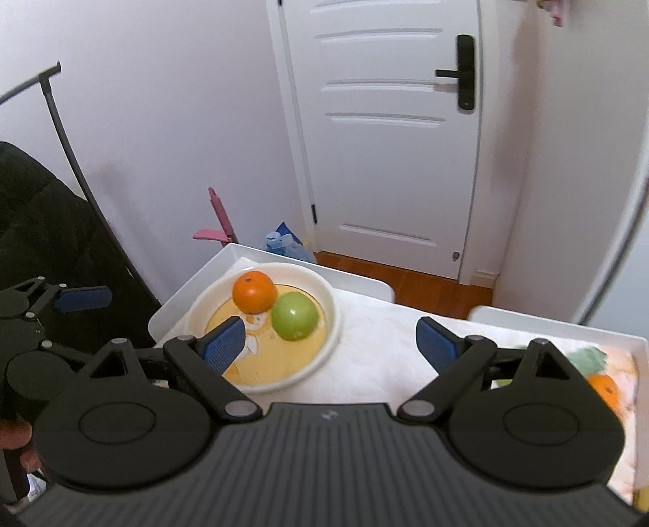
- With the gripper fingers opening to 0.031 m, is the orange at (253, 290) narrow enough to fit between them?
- no
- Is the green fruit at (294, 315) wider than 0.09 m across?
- no
